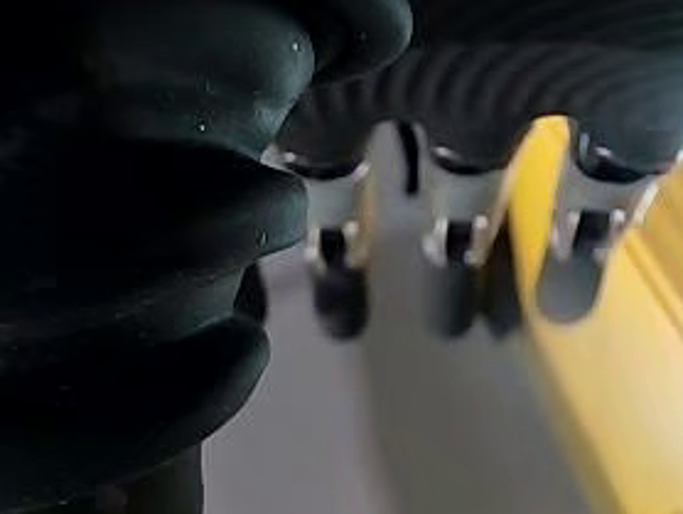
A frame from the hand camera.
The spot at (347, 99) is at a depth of 0.104m.
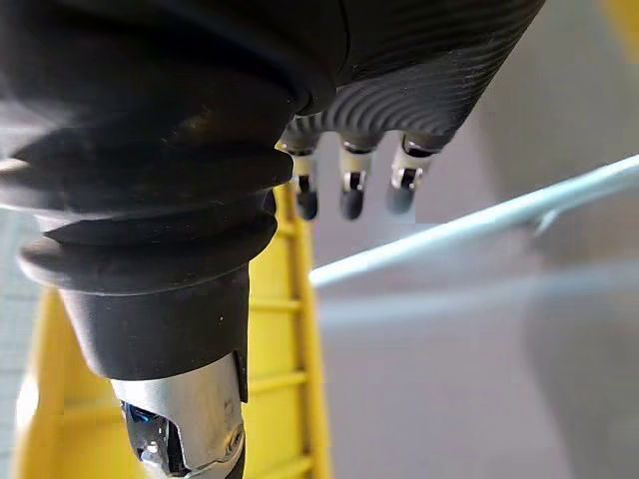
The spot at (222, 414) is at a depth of 0.082m.
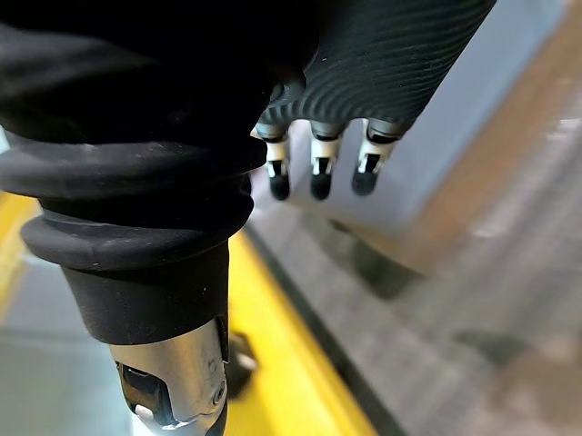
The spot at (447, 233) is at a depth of 0.574m.
